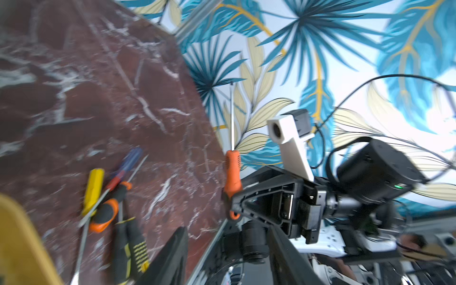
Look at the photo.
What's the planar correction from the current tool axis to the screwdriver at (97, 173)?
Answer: You'd move 21.7 centimetres to the left and 7.7 centimetres down.
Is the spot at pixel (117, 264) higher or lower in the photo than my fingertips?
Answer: The spot at pixel (117, 264) is lower in the photo.
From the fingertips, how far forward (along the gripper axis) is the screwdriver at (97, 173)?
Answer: Around 15.3 centimetres forward.
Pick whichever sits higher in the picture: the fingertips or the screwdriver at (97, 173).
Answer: In the picture, the screwdriver at (97, 173) appears higher than the fingertips.
